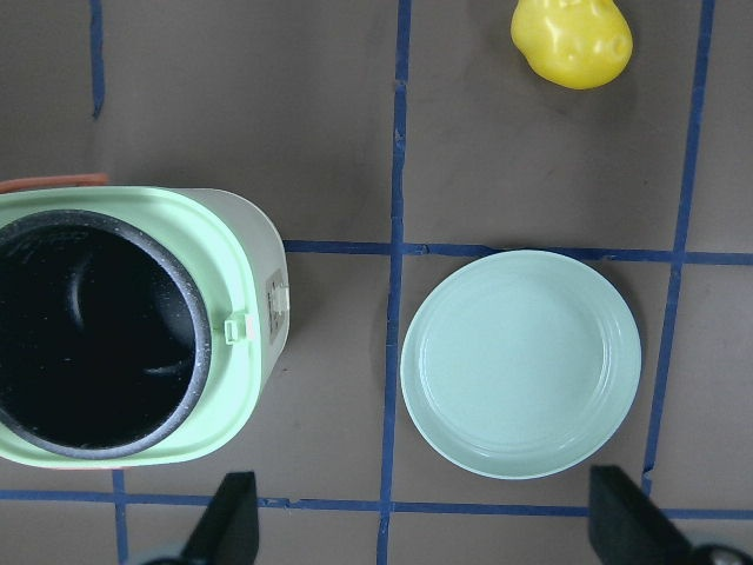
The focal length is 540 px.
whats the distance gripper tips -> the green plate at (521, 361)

334 millimetres

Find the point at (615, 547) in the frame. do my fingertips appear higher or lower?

higher

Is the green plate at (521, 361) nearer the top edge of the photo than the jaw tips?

yes

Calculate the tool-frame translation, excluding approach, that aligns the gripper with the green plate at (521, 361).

111 millimetres to the right, 40 millimetres down

